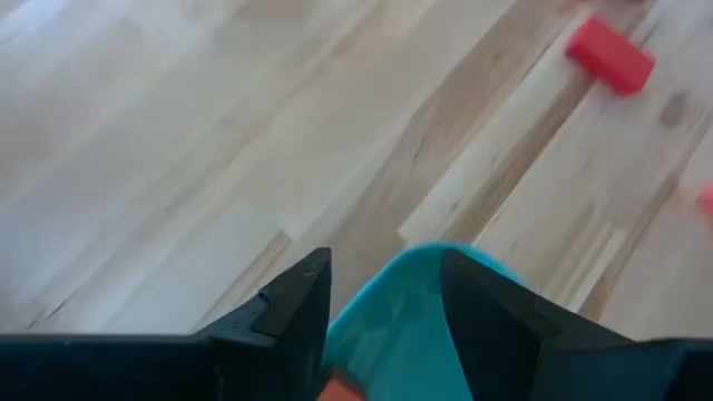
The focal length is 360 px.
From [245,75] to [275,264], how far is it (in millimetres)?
124

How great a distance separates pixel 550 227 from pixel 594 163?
0.205ft

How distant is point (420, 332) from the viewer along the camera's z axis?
0.743ft

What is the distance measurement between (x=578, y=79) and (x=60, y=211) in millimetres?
360

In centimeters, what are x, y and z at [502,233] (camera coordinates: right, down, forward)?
(9.8, 2.0, 24.6)

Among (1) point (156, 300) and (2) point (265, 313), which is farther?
(1) point (156, 300)

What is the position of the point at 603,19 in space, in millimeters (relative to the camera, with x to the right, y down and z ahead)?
(194, -147, 284)

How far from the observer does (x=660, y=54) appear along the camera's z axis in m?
0.288

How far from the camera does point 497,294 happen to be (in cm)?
7.5

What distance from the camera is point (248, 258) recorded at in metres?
0.219

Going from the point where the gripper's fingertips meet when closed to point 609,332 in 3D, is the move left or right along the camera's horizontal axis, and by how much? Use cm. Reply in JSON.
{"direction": "right", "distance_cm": 3.3}

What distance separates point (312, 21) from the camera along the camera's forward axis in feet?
0.806

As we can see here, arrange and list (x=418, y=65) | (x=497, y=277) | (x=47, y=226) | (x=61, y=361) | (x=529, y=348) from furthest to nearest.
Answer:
(x=418, y=65) > (x=47, y=226) > (x=497, y=277) > (x=529, y=348) > (x=61, y=361)

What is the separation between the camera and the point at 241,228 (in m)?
0.220

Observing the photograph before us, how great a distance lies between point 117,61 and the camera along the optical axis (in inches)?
8.75

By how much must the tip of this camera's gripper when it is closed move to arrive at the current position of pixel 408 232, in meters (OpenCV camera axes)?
(0.022, -0.001, 0.126)

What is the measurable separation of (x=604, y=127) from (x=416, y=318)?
0.202 metres

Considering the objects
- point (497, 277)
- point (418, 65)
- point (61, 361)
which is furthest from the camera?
point (418, 65)

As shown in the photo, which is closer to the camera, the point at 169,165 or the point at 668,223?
the point at 169,165

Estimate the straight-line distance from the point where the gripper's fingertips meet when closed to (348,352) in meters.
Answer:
0.130

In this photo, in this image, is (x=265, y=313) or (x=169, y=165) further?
(x=169, y=165)

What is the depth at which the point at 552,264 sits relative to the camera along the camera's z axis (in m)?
0.248

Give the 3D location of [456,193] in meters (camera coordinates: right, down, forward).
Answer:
(0.066, -0.007, 0.245)

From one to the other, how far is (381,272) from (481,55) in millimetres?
174

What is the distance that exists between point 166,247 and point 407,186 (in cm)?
15.3

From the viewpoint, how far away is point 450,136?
25.0 cm

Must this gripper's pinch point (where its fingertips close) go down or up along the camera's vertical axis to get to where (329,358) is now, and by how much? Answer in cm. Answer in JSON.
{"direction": "down", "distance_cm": 7.3}
